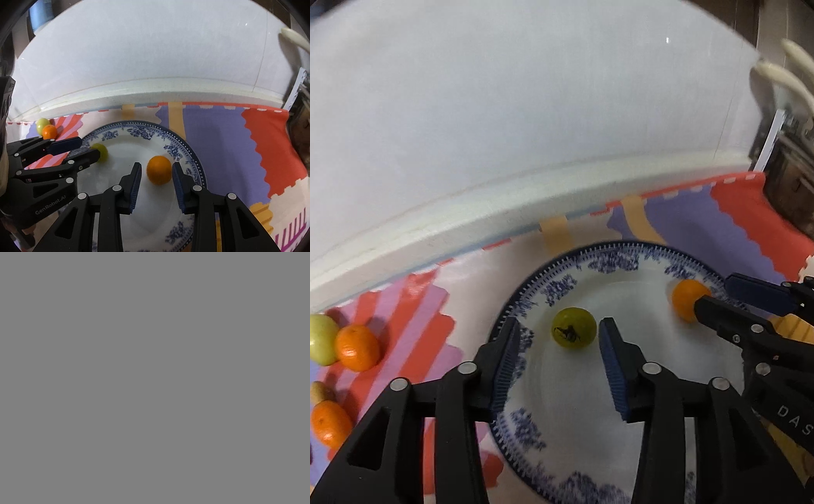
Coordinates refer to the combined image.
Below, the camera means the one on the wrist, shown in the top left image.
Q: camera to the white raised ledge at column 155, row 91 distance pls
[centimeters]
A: Depth: 19.8 centimeters.
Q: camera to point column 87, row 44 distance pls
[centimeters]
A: Depth: 13.2 centimeters.
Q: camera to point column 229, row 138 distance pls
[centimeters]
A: Depth: 17.0 centimeters.
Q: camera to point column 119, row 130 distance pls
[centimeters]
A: Depth: 18.9 centimeters.
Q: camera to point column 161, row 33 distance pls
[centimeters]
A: Depth: 12.9 centimeters.
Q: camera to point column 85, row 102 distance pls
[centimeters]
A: Depth: 21.3 centimeters.
